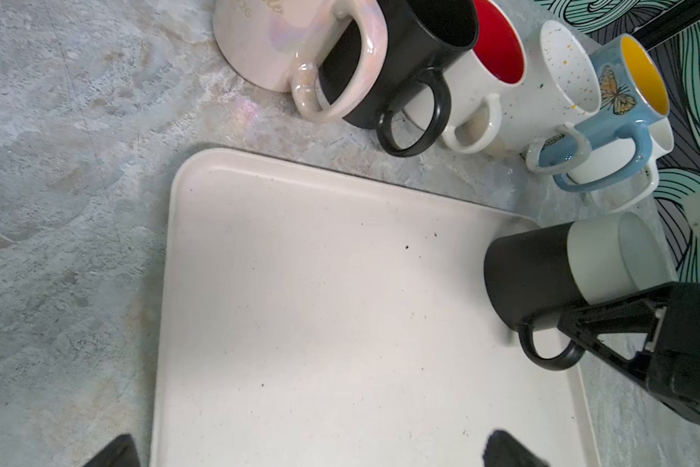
- After mirroring the image top-to-bottom, on which side of the gripper, left or right, would the blue mug @ (618,82) sit?
- right
- Loading items starting from the right side of the image, is the pink mug @ (292,10) loaded after or before the blue mug @ (618,82)?
- after
